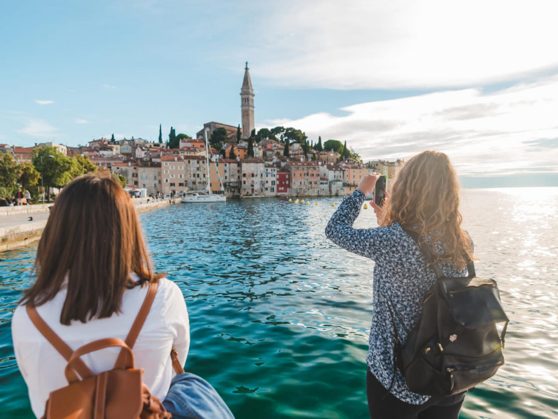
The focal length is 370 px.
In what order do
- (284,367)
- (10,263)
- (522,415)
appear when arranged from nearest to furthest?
(522,415)
(284,367)
(10,263)

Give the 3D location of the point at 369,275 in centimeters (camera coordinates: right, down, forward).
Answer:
(264, 193, 1072)

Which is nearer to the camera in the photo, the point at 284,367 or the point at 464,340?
the point at 464,340

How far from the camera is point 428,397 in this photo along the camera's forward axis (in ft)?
6.74

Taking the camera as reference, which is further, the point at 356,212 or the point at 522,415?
the point at 522,415

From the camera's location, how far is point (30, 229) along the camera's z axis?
18.7m

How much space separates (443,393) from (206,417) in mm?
1169

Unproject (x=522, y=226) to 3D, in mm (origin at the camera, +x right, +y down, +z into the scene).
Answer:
(19930, 1369, 29861)

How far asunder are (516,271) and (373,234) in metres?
12.3

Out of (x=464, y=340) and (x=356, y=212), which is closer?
(x=464, y=340)

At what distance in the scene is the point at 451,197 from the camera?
2.00 m

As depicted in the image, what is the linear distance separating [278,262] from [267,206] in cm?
4433

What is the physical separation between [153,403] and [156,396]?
0.17 metres

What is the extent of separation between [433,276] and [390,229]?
0.35 m

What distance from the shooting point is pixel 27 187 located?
4367 cm

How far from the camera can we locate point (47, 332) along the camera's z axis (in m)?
1.26

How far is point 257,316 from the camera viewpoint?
284 inches

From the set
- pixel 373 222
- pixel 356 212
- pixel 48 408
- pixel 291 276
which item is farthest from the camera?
pixel 373 222

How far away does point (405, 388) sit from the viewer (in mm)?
2031

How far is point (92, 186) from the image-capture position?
1476mm

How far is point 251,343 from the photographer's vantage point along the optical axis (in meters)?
5.89

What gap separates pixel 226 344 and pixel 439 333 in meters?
4.63

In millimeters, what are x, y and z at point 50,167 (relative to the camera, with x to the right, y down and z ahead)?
(-30477, -5532, 49339)
